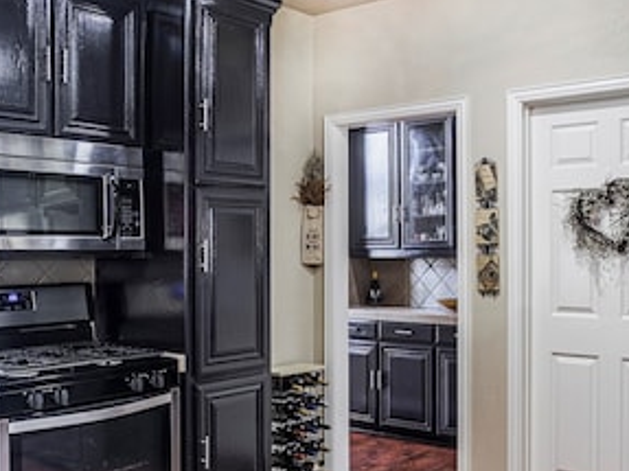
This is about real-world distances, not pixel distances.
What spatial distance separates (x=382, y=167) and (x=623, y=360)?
8.85 ft

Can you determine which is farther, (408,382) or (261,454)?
(408,382)

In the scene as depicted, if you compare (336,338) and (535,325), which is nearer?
(535,325)

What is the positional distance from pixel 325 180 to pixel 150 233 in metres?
1.44

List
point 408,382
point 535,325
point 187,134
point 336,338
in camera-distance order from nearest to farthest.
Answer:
point 187,134
point 535,325
point 336,338
point 408,382

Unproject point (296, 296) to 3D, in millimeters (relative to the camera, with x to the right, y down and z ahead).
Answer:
(-94, 344, 4642)

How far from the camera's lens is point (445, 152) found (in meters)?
5.66

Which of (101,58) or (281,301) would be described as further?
(281,301)

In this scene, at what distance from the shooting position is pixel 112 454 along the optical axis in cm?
299

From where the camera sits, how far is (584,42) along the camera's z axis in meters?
3.66

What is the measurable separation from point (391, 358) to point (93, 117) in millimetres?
3145

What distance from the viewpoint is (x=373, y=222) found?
19.7 feet

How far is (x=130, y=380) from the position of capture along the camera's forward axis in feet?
10.0

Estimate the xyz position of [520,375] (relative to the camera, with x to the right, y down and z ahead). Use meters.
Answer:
(0.97, 0.66, 3.86)

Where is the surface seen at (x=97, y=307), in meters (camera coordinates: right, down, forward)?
(-0.93, 0.31, 3.62)

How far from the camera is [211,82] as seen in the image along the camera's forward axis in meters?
3.34

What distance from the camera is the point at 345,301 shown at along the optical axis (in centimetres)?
471

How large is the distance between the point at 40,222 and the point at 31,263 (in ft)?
1.34

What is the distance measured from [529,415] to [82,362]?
6.89ft

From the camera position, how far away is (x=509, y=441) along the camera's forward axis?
386 cm

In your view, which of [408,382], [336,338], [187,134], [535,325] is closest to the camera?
[187,134]

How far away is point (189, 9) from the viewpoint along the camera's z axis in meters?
3.27

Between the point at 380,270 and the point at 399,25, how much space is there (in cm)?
254
